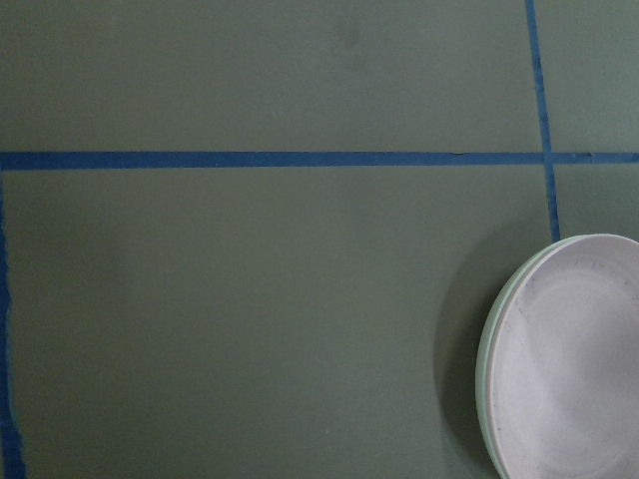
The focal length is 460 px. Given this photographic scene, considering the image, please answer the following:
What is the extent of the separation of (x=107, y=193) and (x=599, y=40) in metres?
0.437

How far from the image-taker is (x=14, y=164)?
0.808 feet

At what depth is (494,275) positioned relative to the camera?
362 millimetres

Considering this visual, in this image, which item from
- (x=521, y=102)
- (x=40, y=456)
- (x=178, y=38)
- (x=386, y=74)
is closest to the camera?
(x=40, y=456)

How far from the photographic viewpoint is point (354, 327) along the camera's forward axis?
315 millimetres

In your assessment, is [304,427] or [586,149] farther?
[586,149]

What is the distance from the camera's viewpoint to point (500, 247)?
1.200 ft

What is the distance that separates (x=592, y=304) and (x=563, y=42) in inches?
8.96

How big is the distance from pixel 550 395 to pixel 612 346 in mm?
77

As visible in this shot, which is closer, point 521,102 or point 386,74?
point 386,74

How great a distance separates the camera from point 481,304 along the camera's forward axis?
14.01 inches

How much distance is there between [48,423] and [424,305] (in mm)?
244

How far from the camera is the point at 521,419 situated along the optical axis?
34.9 centimetres

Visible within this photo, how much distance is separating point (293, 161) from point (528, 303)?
8.23 inches

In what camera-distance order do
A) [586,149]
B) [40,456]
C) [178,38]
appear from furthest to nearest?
1. [586,149]
2. [178,38]
3. [40,456]

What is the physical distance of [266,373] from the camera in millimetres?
291

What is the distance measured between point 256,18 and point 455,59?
6.20 inches

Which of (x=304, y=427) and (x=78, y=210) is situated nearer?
(x=78, y=210)

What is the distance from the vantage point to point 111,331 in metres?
0.260

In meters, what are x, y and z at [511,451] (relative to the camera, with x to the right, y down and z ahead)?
(0.140, 0.153, 0.338)

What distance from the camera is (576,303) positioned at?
375mm

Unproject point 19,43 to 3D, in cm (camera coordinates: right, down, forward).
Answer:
(-16.3, -10.8, 25.0)

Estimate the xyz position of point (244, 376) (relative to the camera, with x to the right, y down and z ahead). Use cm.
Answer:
(-4.7, 8.3, 28.6)
